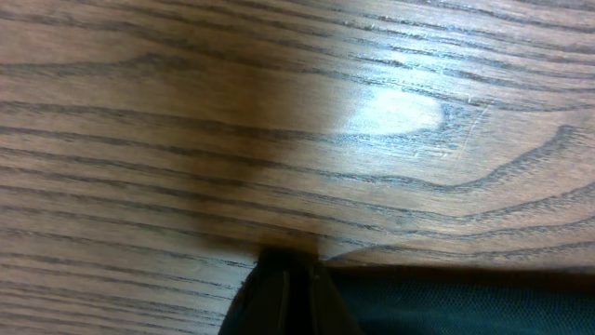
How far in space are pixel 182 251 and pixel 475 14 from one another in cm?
11.2

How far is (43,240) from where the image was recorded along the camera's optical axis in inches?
3.88

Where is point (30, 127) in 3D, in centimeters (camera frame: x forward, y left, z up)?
(9.0, 8.0, 1.2)

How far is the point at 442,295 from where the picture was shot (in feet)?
0.337

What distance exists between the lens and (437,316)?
10.4 centimetres

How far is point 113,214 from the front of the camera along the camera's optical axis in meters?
0.096

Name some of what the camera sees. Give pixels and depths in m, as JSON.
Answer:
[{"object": "black cloth", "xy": [446, 302], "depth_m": 0.103}]

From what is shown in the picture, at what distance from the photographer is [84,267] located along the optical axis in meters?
0.101

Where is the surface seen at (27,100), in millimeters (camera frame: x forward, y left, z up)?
(88, 80, 20)

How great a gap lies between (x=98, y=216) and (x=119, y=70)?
0.047 meters

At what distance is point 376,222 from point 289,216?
0.092 feet

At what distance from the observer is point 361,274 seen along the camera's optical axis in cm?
10.1

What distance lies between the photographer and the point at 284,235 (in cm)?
9.8

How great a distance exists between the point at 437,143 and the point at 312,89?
4.1 centimetres

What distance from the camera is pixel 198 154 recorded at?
0.091 meters
